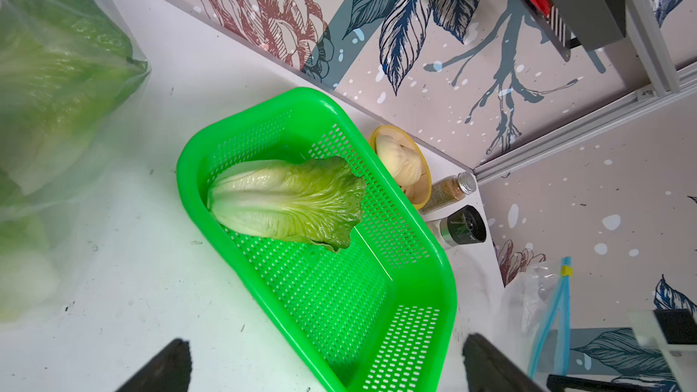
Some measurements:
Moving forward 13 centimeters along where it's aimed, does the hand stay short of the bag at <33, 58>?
yes
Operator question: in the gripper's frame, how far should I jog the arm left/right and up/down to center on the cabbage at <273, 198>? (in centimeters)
left by 5.4 centimeters, down by 5.8 centimeters
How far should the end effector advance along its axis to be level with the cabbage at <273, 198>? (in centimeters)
roughly 20.5 centimeters
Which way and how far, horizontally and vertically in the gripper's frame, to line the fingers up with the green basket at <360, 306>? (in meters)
right by 0.056 meters, down by 0.258 meters
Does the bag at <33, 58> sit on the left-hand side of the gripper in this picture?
yes
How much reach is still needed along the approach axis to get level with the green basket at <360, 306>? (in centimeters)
roughly 24.7 centimeters
